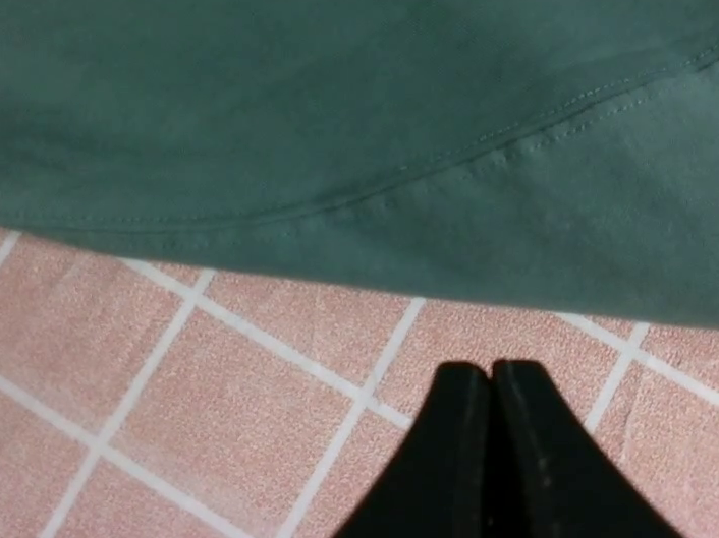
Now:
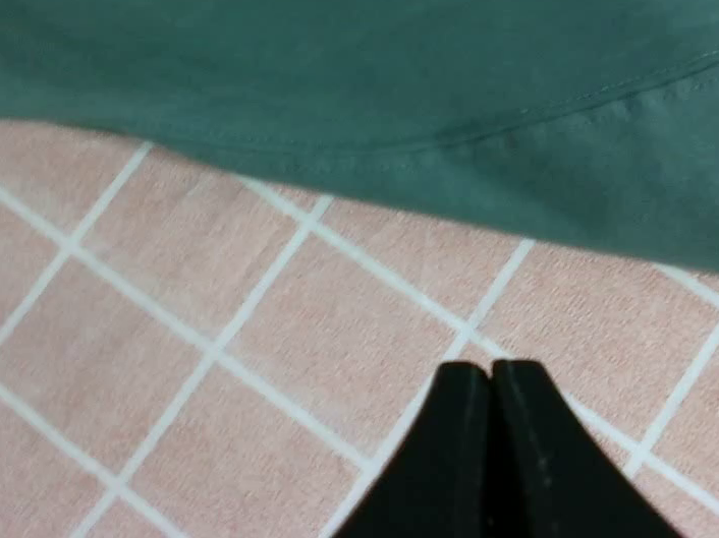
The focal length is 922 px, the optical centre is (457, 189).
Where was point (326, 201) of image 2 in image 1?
[209, 274]
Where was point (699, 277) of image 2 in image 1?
[593, 319]
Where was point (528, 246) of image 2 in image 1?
[420, 303]
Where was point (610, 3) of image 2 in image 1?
[484, 49]
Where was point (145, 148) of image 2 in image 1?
[14, 235]
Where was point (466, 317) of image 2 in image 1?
[362, 383]
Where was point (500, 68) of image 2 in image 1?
[378, 124]
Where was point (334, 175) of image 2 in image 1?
[213, 249]
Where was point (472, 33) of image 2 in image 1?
[346, 89]
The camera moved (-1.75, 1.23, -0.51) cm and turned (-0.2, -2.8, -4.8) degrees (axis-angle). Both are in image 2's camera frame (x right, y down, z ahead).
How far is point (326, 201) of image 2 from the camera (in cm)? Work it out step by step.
Same point in image 1: (209, 274)
Lens distortion: small
Corrected for the turn = (209, 274) rotated by (0.2, 2.8, 4.8) degrees = (251, 251)
Parallax in x = 251 - 326 = -75 px
Pixels from centre = 251 - 457 = -206 px
Depth = (focal length * move right - pixels from centre * move ahead) / parallax = (922 * (-1.75) - (-206) * (-0.51)) / (-75) = (-1613.5 - 105.06) / (-75) = -1718.56 / (-75) = 22.9 cm
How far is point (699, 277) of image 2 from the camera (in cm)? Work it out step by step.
Same point in image 1: (593, 319)
Lens distortion: small
Corrected for the turn = (593, 319) rotated by (0.2, 2.8, 4.8) degrees = (628, 330)
Parallax in x = 628 - 699 = -71 px
Pixels from centre = 628 - 457 = 171 px
Depth = (focal length * move right - pixels from centre * move ahead) / parallax = (922 * (-1.75) - 171 * (-0.51)) / (-71) = (-1613.5 - (-87.21)) / (-71) = -1526.29 / (-71) = 21.5 cm
